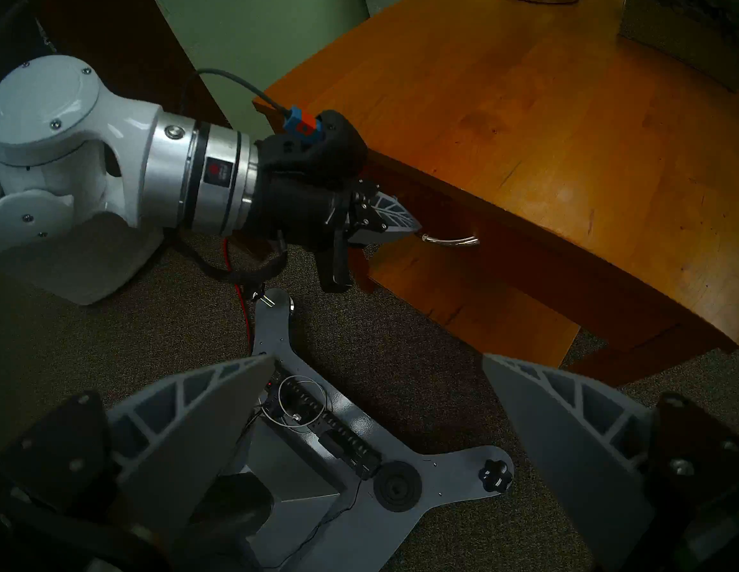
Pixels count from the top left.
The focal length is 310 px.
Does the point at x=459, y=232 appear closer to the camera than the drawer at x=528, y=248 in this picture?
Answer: no
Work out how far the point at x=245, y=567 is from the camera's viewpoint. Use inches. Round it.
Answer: 20in
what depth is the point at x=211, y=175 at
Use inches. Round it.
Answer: 7in
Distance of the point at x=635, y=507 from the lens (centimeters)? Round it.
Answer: 5cm
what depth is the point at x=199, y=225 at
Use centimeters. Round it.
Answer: 20cm
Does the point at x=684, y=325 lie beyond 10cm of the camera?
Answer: yes
